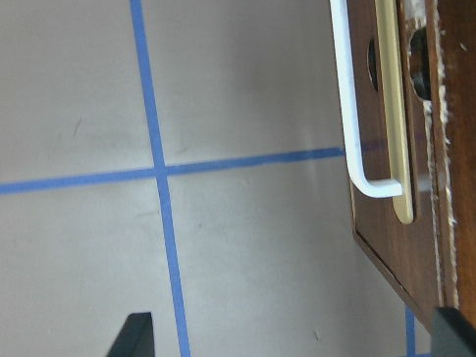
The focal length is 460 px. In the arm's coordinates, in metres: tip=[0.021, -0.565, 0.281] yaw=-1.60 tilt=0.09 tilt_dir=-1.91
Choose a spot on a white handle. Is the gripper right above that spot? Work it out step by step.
White handle: at (361, 181)
Spot straight below the gripper: (243, 174)
Gap right in the image ≈ 0.069 m
Gap up in the image ≈ 0.020 m
Image right, in the arm's axes = (cos(yaw), sin(yaw)) = (cos(-1.60), sin(-1.60)) = (-0.029, -1.000)
Image up, in the arm's axes = (-sin(yaw), cos(yaw)) = (1.000, -0.029)
Move = gap right * image right + gap up * image up = 0.069 * (-0.029, -1.000) + 0.020 * (1.000, -0.029) = (0.018, -0.070) m
New position = tip + move = (0.021, -0.565) + (0.018, -0.070) = (0.039, -0.635) m
Length of the move = sqrt(0.018^2 + (-0.070)^2) = 0.072 m
Lined up (within 0.02 m)? 0.072 >= 0.02, so no
